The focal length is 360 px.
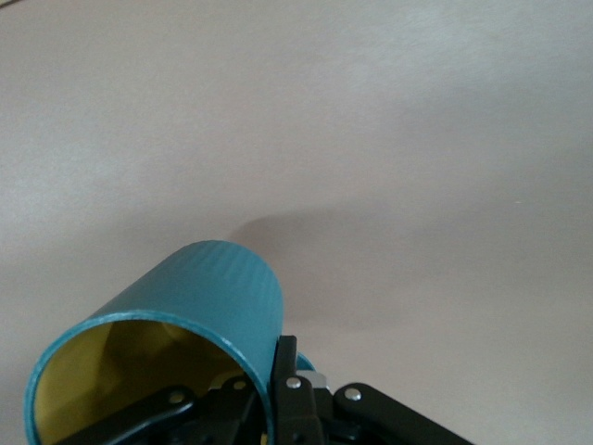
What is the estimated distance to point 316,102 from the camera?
223 mm

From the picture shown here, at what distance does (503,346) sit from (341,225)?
152mm

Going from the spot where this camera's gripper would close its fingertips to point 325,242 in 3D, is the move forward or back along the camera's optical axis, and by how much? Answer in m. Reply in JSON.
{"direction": "forward", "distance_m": 0.079}

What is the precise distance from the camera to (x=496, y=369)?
264mm

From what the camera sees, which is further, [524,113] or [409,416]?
[524,113]

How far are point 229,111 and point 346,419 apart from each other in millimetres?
184

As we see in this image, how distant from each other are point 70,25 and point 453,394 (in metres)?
0.359

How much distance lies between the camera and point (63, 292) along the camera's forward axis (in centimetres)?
24.9

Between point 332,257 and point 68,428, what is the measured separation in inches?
6.52

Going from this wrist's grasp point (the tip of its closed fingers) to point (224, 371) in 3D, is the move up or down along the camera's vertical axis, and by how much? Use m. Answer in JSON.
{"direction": "down", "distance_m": 0.021}

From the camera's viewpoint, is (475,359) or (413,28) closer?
(413,28)

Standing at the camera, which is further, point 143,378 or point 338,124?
point 338,124

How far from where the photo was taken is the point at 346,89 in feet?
0.728

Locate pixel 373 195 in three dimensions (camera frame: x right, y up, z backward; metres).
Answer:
(0.049, 0.019, -0.236)

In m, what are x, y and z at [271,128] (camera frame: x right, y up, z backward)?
(-0.017, 0.060, -0.226)

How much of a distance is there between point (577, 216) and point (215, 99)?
0.824ft

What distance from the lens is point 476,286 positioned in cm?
25.0

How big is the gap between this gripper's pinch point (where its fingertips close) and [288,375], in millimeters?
42

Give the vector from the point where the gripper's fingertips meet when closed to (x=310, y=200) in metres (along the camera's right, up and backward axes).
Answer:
(0.019, 0.075, -0.072)

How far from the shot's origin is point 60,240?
0.240 m

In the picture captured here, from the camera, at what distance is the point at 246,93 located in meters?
0.222

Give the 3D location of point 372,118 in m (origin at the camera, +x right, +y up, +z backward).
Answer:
(0.047, 0.067, -0.225)

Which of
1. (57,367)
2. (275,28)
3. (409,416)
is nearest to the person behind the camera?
(409,416)

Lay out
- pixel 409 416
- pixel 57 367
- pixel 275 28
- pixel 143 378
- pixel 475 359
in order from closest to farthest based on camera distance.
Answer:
pixel 409 416
pixel 57 367
pixel 143 378
pixel 275 28
pixel 475 359

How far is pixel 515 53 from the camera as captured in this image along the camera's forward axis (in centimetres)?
21.7

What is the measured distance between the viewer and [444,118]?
22.6 centimetres

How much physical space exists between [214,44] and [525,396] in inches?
13.06
